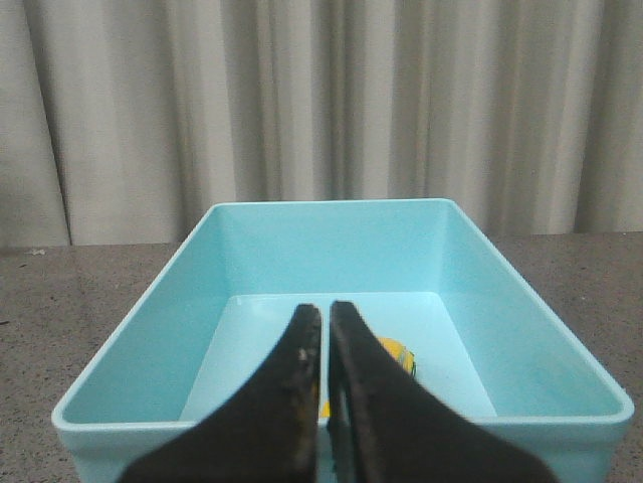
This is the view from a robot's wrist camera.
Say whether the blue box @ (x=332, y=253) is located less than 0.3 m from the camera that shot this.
No.

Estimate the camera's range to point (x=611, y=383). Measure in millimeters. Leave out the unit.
217

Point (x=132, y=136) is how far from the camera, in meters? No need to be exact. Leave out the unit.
0.65

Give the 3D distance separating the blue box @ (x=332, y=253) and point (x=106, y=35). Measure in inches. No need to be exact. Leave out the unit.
15

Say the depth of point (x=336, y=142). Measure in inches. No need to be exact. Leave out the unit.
27

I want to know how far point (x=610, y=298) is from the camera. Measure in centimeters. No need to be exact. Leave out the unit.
52

